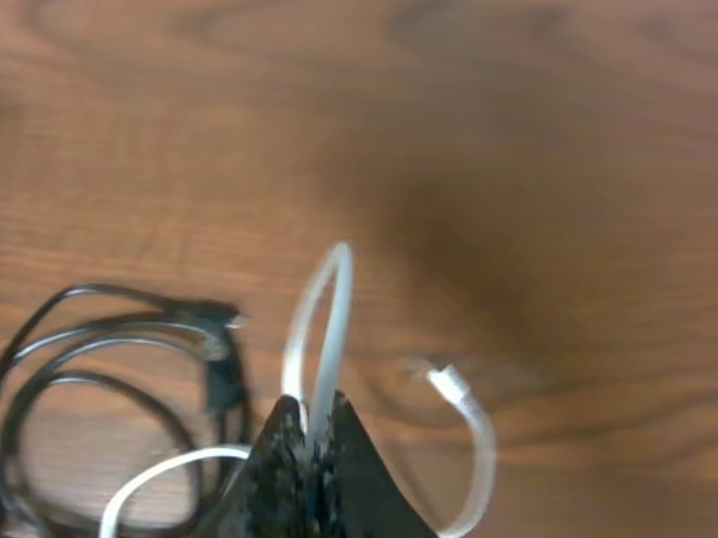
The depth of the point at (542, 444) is 28.2 cm.
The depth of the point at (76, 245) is 27.7 cm.
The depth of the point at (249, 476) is 6.6 cm.
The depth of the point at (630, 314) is 30.1 cm.
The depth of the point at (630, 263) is 30.7 cm.
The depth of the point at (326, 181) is 29.9 cm.
